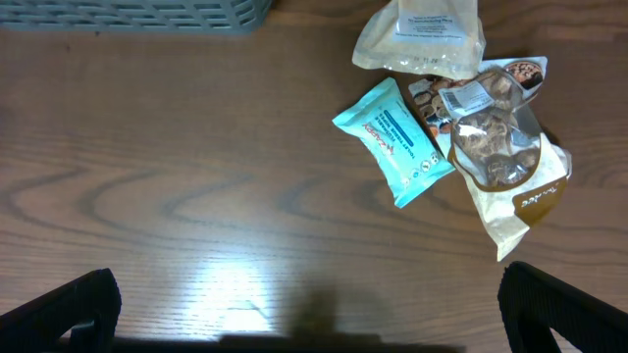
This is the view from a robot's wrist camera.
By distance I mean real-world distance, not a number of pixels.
Point (296, 205) and point (152, 184) sit about 6.8 in from each other.
From the lens, point (37, 51) is about 14.7 in away.
Relative to the camera, point (285, 247) sits at a depth of 14.9 in.
Point (322, 16) is at a depth of 15.0 in.
Point (152, 184) appears at a camera distance of 14.8 in.
